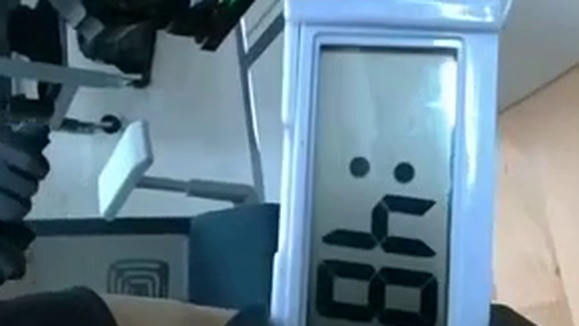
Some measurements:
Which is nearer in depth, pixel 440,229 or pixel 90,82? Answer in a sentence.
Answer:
That's pixel 440,229.
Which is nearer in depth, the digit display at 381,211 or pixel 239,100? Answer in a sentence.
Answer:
That's the digit display at 381,211.
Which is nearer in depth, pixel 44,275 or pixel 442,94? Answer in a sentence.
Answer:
That's pixel 442,94.
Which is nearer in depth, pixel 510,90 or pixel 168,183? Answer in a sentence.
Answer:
That's pixel 510,90.
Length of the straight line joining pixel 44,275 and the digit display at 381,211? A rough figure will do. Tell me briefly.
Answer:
roughly 140 cm
